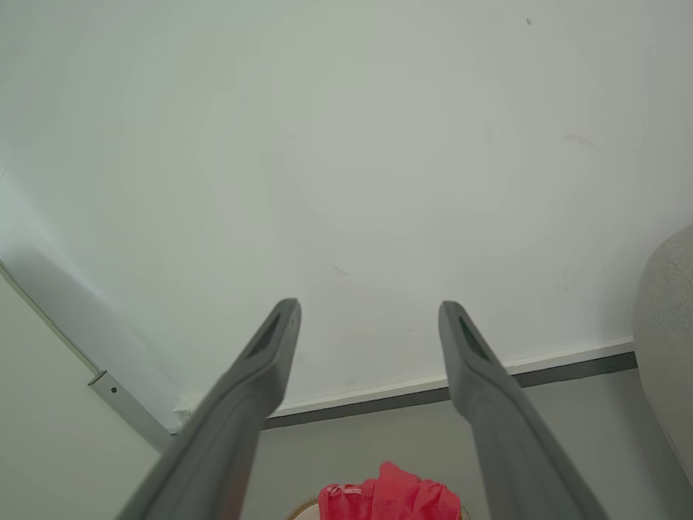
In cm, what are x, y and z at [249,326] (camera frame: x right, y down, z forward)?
(-21.9, 14.9, 80.2)

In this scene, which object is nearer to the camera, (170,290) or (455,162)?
(455,162)

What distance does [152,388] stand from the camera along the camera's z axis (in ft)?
3.392

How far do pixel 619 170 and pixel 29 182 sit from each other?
1098 mm

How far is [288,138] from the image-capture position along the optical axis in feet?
1.912

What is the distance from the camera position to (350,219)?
61.5cm

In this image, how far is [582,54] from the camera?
0.424 m

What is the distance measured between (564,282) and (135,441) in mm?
984

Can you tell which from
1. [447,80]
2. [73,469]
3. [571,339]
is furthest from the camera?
[73,469]

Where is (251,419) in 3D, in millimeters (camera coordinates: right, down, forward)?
(-21, 35, 77)

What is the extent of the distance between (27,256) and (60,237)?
0.513ft

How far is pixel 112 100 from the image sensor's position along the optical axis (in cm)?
63.9

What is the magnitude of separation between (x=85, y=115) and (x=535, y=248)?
81.3 cm

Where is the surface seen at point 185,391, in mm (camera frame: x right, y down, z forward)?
(-451, 367, 993)

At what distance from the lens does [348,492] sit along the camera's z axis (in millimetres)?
492

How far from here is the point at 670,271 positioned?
33.7 centimetres

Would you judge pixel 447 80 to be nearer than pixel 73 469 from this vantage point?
Yes

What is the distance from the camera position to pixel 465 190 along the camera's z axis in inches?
21.21

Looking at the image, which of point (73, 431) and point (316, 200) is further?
point (73, 431)

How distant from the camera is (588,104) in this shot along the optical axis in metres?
0.444

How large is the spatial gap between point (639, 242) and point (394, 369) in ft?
1.641

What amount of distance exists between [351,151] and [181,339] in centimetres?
64.2

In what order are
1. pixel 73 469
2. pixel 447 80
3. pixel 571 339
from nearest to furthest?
pixel 447 80 → pixel 571 339 → pixel 73 469
